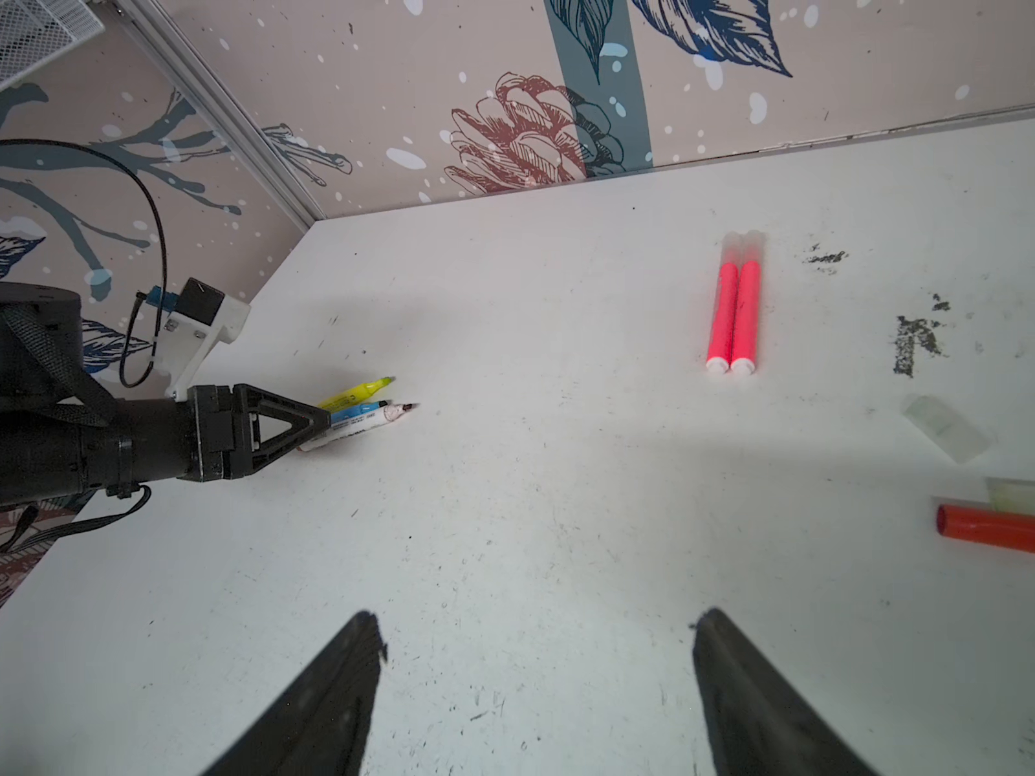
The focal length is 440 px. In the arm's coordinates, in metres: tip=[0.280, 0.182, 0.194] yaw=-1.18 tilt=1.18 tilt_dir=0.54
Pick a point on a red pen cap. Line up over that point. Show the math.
Red pen cap: at (1017, 531)
Where the gripper would land: (654, 708)
Gap right in the picture ≈ 0.183 m
Gap up in the picture ≈ 0.058 m
Picture right, in the arm's axes = (cos(yaw), sin(yaw)) = (cos(-1.18), sin(-1.18)) = (0.381, -0.925)
Picture up, in the arm's axes = (-sin(yaw), cos(yaw)) = (0.925, 0.381)
Move = gap right × picture right + gap up × picture up = 0.183 × (0.381, -0.925) + 0.058 × (0.925, 0.381) = (0.123, -0.147) m
New position = tip + move = (0.280, 0.182) + (0.123, -0.147) = (0.403, 0.035) m
Distance to move = √(0.123² + (-0.147)²) = 0.192 m
Lined up before moving (within 0.02 m)? 0.192 ≥ 0.02, so no
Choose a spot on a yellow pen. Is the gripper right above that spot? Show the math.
Yellow pen: at (366, 389)
Where the gripper would land: (654, 708)
Gap right in the picture ≈ -0.249 m
Gap up in the picture ≈ 0.260 m
Picture right, in the arm's axes = (cos(yaw), sin(yaw)) = (cos(-1.18), sin(-1.18)) = (0.381, -0.925)
Picture up, in the arm's axes = (-sin(yaw), cos(yaw)) = (0.925, 0.381)
Move = gap right × picture right + gap up × picture up = -0.249 × (0.381, -0.925) + 0.260 × (0.925, 0.381) = (0.146, 0.329) m
New position = tip + move = (0.280, 0.182) + (0.146, 0.329) = (0.426, 0.511) m
Distance to move = √(0.146² + 0.329²) = 0.360 m
Lined up (within 0.02 m)? 0.360 ≥ 0.02, so no
